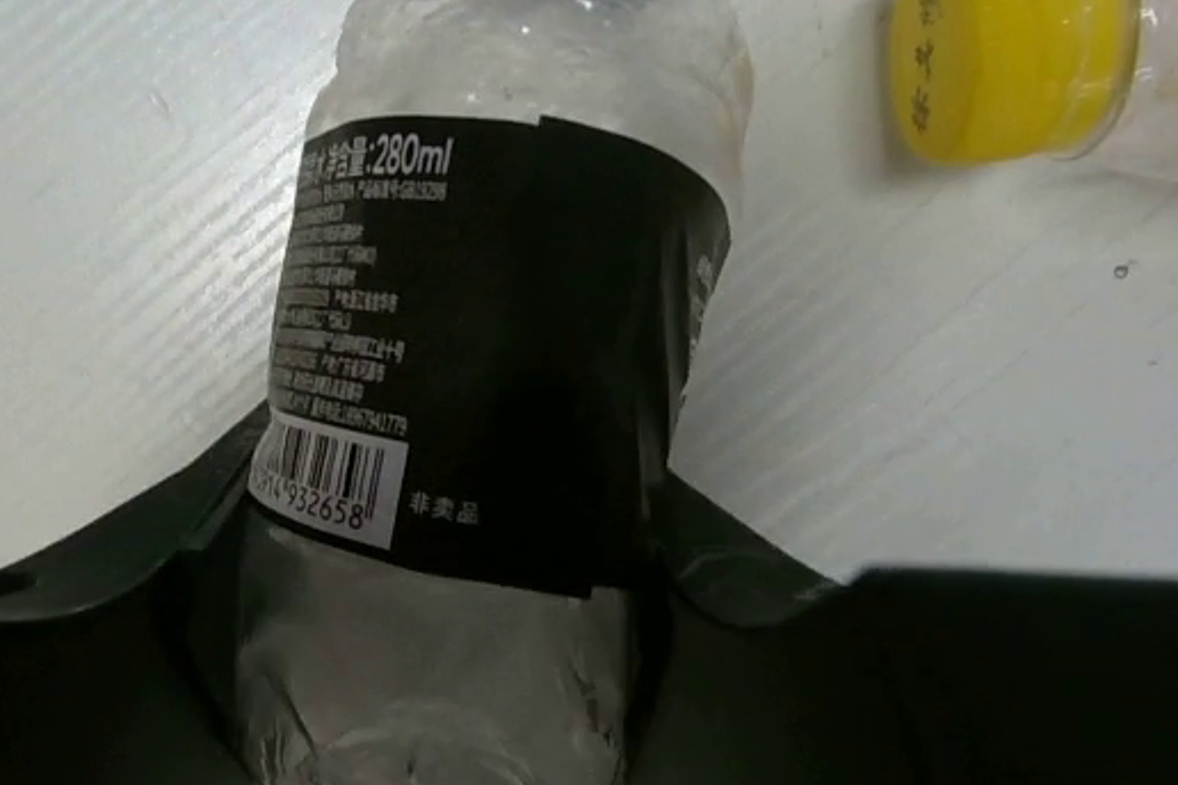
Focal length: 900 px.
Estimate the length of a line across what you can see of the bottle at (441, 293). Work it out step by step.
Actual span ≈ 4.6 cm
Edges: (283, 267), (695, 337)
Apparent span = √((695 - 283)² + (337 - 267)²) = 418 px
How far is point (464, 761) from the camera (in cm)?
8.4
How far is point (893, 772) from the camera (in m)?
0.04
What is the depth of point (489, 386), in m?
0.09
